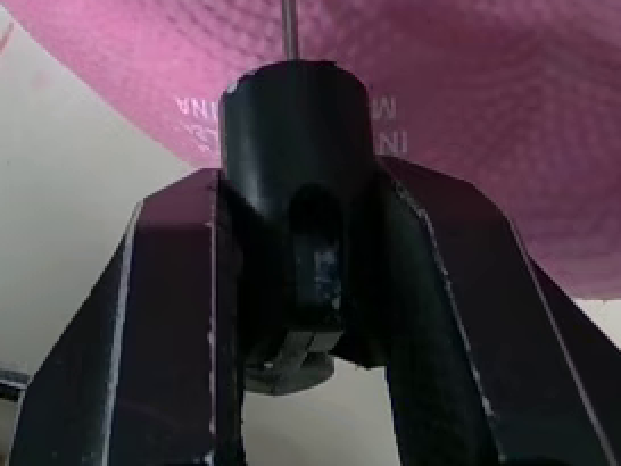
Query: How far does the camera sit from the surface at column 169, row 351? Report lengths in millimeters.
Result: 67 mm.
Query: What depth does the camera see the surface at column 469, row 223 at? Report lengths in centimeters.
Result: 8.1 cm.
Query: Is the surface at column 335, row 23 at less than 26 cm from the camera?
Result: Yes.
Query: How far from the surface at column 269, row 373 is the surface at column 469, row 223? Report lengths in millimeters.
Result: 30 mm.
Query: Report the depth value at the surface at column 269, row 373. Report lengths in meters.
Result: 0.099 m.
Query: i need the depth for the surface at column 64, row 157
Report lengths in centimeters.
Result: 24.1 cm.
